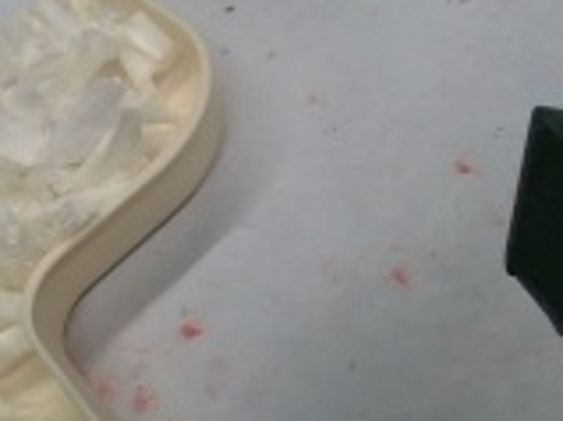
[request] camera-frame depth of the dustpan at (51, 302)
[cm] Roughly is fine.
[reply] Approx. 16cm
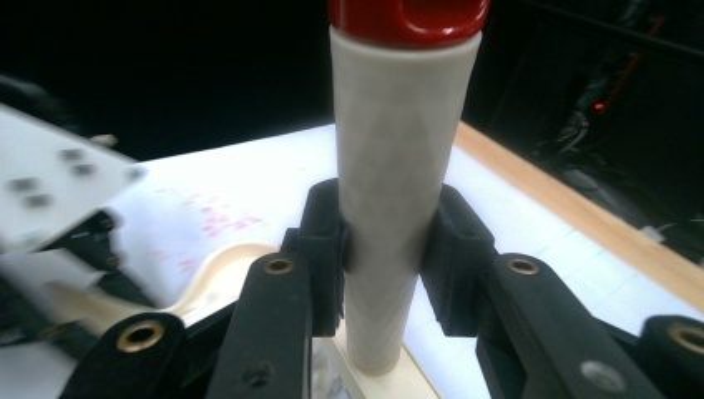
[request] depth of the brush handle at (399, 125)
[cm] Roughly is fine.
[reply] Approx. 7cm
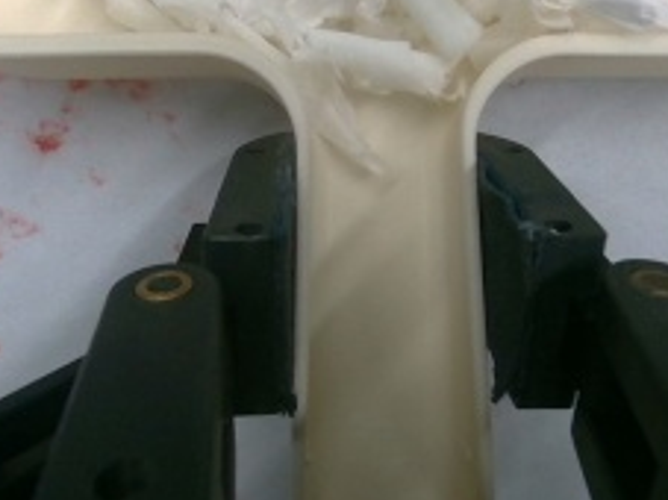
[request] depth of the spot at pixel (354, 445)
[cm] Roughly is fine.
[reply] Approx. 9cm
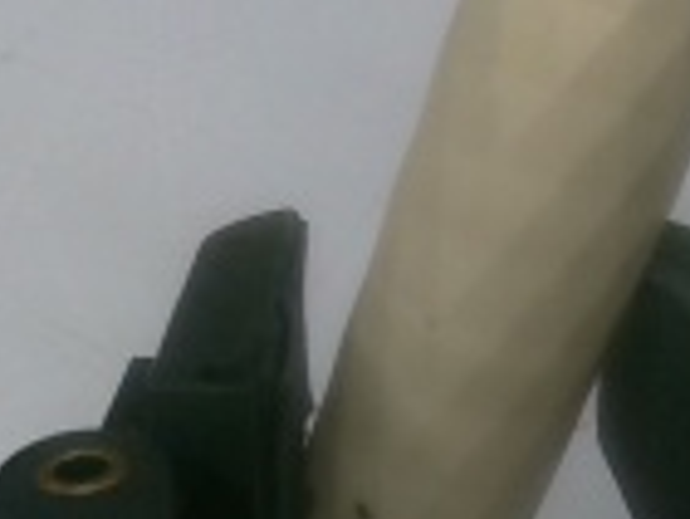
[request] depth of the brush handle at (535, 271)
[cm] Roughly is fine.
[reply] Approx. 8cm
